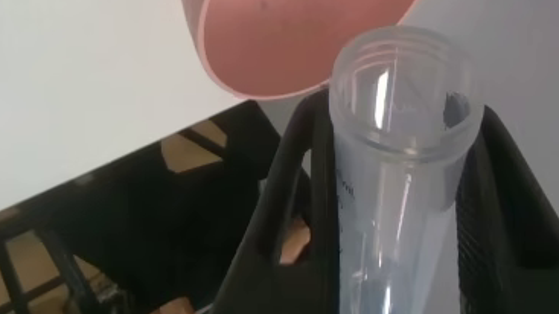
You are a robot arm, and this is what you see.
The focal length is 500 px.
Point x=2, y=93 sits 29 cm from the camera.
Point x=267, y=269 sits 8 cm from the camera.
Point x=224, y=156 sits 95 cm from the camera.
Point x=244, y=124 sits 94 cm from the camera.
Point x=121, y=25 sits 29 cm from the camera.
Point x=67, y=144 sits 35 cm from the camera.
